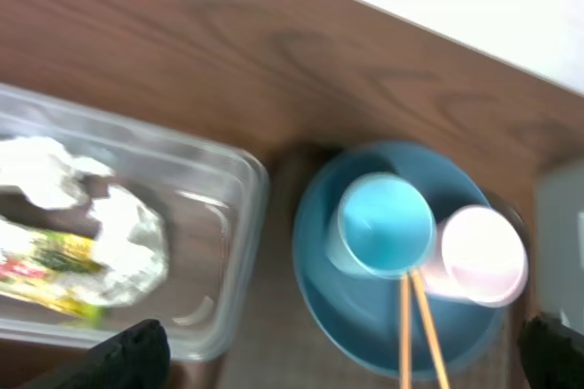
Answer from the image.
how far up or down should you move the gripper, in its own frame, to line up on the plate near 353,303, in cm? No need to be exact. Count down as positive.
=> 16
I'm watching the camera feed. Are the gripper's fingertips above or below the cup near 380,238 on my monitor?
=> below
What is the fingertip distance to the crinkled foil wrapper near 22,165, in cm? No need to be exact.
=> 28
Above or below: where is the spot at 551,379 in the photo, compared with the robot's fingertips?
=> below
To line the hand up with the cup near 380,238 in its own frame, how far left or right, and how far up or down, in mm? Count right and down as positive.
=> [32, 86]
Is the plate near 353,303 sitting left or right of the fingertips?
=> right
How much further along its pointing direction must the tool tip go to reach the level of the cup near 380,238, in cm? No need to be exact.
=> 19
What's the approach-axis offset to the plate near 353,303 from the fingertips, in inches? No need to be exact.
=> 8
